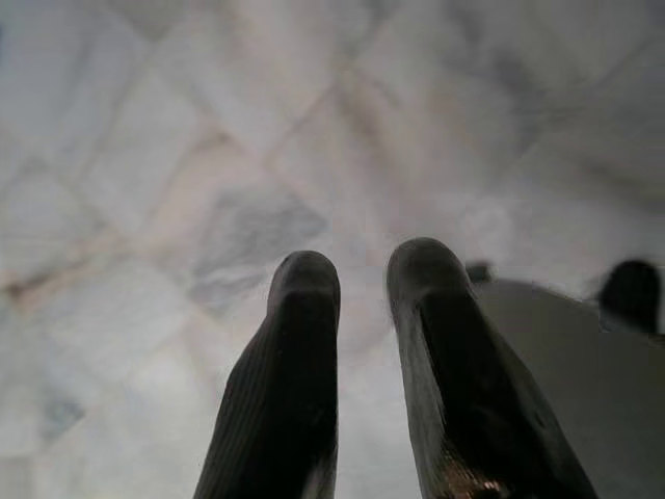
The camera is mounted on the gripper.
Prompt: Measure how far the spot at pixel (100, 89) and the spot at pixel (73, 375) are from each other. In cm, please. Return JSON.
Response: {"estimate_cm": 54.4}

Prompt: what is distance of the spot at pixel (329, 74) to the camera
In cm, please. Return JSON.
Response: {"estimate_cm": 63.2}

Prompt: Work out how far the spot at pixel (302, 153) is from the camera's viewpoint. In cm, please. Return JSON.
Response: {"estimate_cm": 64.5}

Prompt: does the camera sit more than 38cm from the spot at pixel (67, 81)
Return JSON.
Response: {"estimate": true}

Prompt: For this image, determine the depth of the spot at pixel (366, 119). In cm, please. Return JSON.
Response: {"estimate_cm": 62.5}

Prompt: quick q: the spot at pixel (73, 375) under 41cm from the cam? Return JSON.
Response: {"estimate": false}

